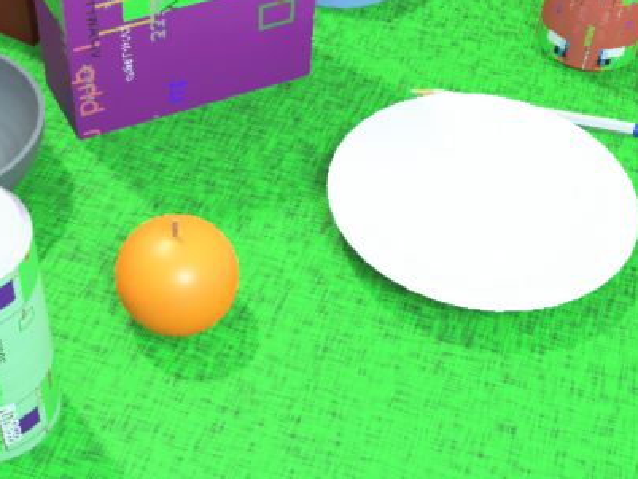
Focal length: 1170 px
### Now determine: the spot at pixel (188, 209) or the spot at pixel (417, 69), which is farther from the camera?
The spot at pixel (417, 69).

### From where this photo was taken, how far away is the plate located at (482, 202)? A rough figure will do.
Roughly 655 mm.

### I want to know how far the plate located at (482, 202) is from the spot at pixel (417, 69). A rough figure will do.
Roughly 125 mm.

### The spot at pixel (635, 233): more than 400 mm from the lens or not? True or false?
True.

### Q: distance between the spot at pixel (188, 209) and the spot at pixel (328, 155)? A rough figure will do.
Roughly 92 mm.

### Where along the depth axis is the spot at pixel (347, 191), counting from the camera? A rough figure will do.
Roughly 634 mm.

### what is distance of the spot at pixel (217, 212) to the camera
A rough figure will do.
Roughly 642 mm.

